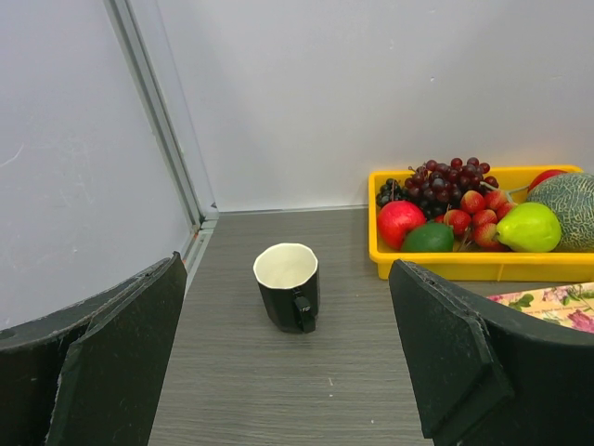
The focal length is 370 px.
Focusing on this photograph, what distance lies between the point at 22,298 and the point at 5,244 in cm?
6.2

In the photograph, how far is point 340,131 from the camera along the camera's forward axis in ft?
2.20

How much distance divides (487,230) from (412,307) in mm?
482

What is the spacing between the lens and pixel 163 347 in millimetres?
123

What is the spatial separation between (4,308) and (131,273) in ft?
0.71

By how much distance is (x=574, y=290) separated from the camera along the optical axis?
497mm

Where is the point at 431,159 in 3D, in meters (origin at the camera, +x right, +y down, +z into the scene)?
(0.251, -0.124, 0.685)

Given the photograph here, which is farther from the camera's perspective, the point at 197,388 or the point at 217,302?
the point at 217,302

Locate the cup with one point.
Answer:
(289,283)

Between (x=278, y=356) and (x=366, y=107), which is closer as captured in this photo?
(x=278, y=356)

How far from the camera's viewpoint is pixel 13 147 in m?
0.39

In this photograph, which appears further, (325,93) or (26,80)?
(325,93)

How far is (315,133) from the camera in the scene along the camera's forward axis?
67.5cm

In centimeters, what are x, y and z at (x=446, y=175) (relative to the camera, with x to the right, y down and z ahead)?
(25.3, -8.5, 61.7)

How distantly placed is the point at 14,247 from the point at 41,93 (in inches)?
7.25

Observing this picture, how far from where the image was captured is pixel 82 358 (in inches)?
2.96

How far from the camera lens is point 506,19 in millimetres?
543

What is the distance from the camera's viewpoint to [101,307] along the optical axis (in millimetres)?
91
